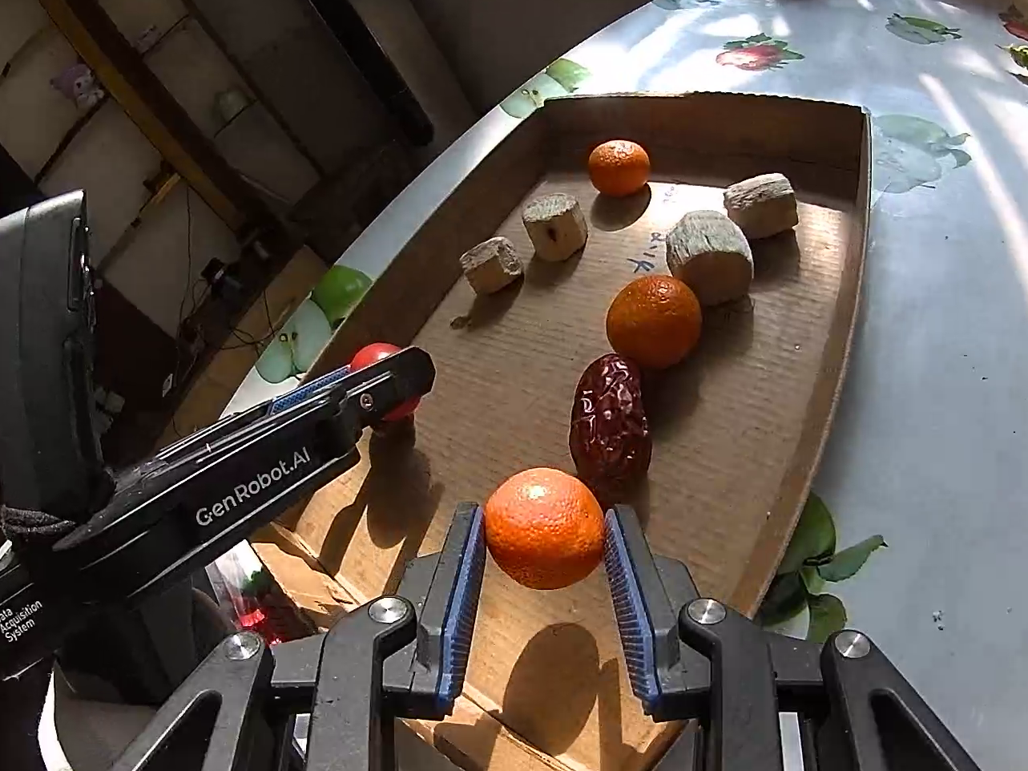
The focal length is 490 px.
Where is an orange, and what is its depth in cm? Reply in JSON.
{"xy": [545, 525], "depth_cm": 11.1}
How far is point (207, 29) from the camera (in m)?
1.086
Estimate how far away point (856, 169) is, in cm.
19.6
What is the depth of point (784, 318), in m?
0.175
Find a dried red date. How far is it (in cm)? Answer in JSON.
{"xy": [610, 423], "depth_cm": 15.1}
